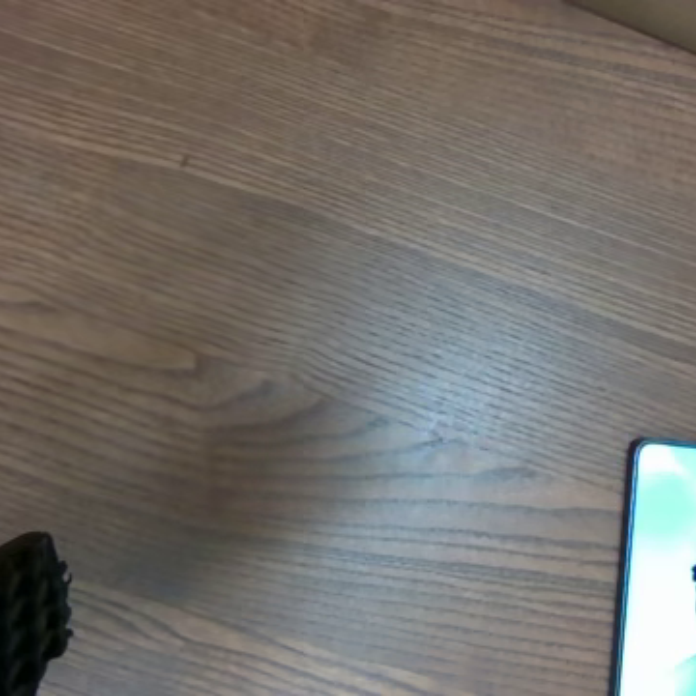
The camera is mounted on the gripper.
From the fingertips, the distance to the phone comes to thirty centimetres.
